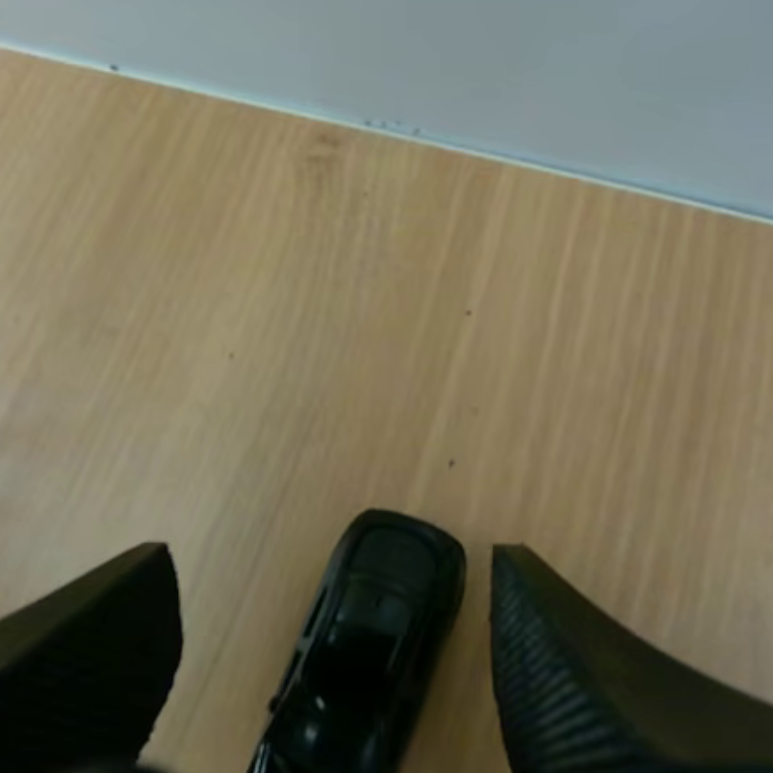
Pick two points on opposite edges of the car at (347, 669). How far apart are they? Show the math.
Physical span ≈ 2.7 cm
Endpoints: (296, 650), (424, 698)
Apparent span = √((424 − 296)² + (698 − 650)²) = 137 px
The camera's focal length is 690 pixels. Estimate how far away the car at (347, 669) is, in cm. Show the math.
Depth = focal length × physical span ÷ apparent span = 690 × 2.7 ÷ 137 = 13.6 cm
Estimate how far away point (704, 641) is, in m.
0.144
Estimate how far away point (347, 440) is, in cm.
16.5
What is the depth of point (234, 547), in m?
0.160
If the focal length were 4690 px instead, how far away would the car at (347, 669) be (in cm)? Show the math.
Depth = focal length × physical span ÷ apparent span = 4690 × 2.7 ÷ 137 = 92.4 cm
